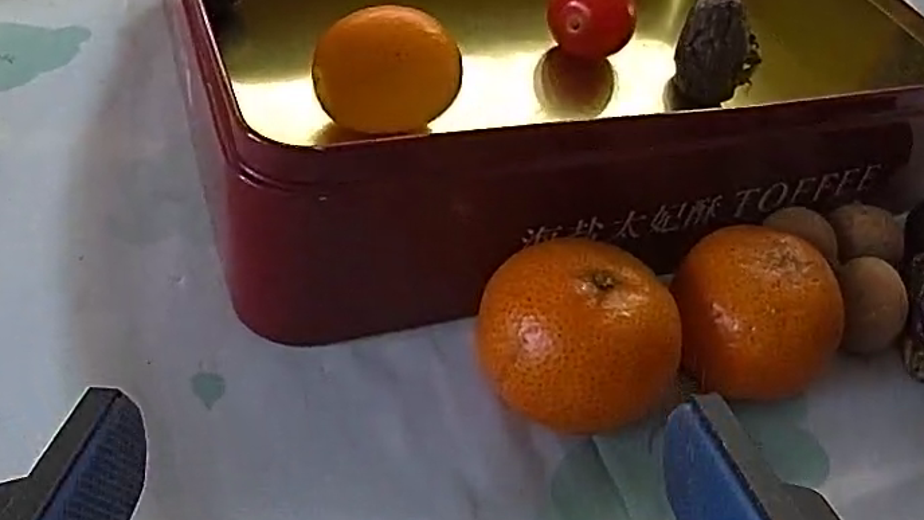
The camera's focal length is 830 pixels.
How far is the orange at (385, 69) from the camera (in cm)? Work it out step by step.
True span ≈ 4.1 cm
Edge pixels: (312, 69), (462, 69)
Apparent span = 462 − 312 = 150 px
Depth = focal length × true span / apparent span = 830 × 4.1 / 150 = 22.7 cm
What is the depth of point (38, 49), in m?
0.251
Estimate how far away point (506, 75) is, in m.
0.267
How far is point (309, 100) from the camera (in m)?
0.242
